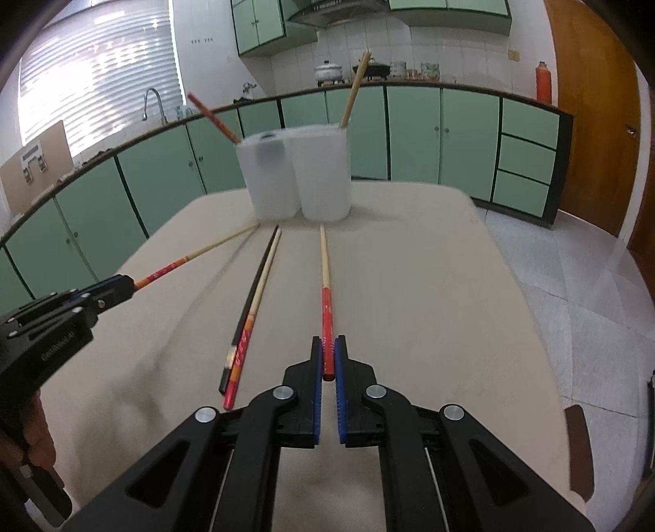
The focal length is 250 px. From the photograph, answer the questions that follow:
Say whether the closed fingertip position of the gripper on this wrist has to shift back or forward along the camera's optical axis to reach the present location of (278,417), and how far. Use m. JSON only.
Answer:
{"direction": "back", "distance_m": 0.062}

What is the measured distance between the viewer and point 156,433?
0.130 m

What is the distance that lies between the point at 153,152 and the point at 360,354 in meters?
1.599

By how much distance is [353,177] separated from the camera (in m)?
1.842

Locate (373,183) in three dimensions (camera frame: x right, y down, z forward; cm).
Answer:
(8.5, -17.6, 43.4)

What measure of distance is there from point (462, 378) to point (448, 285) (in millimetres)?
96

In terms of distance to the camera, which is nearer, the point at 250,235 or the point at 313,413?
the point at 313,413

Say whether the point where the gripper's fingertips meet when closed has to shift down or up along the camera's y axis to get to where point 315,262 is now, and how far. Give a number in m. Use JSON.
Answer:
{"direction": "up", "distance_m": 0.053}

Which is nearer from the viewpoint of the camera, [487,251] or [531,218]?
[487,251]

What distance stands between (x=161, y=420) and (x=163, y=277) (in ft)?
0.679

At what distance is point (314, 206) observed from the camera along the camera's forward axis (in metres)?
0.323

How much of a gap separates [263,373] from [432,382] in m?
0.120

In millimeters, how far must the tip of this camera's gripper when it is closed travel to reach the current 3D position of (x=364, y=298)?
96

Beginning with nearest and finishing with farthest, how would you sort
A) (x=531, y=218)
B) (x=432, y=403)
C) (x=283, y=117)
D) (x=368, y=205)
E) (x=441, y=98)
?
(x=432, y=403), (x=368, y=205), (x=441, y=98), (x=531, y=218), (x=283, y=117)

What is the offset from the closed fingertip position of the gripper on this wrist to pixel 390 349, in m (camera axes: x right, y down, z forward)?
(0.045, 0.015, 0.046)

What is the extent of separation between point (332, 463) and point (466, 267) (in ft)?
0.709

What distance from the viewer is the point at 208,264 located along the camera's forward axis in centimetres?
29.3

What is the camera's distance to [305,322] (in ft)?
0.672

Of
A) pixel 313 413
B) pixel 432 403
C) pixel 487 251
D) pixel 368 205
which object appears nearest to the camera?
pixel 313 413

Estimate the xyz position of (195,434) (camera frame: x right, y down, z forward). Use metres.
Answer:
(-0.036, 0.042, 0.052)

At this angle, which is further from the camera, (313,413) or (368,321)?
(368,321)

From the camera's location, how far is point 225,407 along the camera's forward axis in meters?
0.147

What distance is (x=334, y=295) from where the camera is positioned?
225mm

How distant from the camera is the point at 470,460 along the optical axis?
42mm

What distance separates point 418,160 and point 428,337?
1.607m

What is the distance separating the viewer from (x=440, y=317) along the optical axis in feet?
0.622

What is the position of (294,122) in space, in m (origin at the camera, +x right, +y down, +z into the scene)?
(-0.269, -1.294, 1.774)
